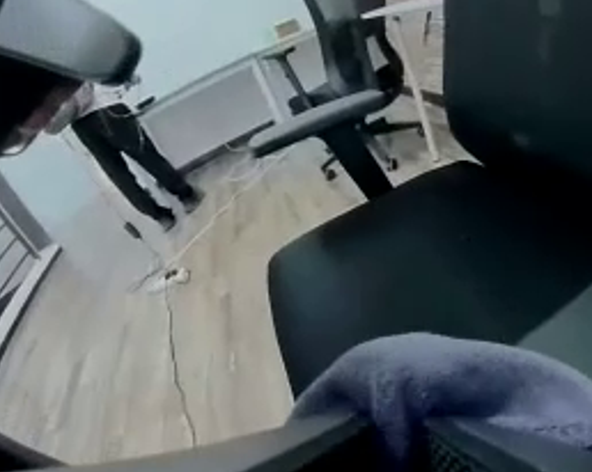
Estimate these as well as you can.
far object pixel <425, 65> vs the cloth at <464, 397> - pixel <425, 65>
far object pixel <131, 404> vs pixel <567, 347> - pixel <131, 404>
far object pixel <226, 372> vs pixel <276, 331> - pixel <226, 372>
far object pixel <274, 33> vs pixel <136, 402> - pixel <274, 33>
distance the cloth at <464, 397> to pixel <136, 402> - 1.46 m
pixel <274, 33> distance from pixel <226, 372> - 2.76 m
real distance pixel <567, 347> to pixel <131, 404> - 1.49 m
